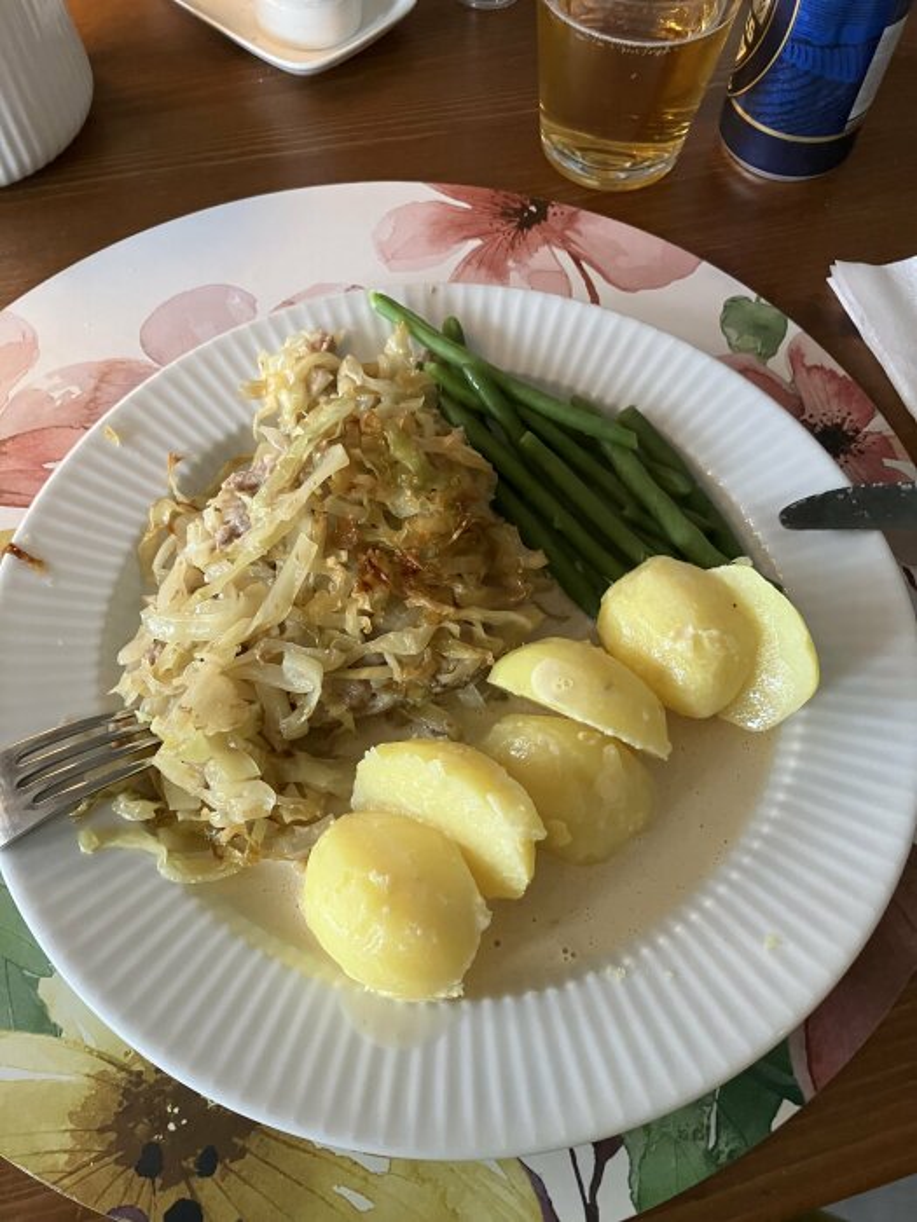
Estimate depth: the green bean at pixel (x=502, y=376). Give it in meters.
0.471
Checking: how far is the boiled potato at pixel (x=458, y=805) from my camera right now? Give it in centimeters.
38.0
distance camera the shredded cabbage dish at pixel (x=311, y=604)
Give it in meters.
0.424
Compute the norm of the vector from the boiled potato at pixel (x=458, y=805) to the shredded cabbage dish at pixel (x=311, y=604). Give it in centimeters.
8.2
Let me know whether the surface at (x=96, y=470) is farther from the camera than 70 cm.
no
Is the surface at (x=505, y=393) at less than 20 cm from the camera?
no
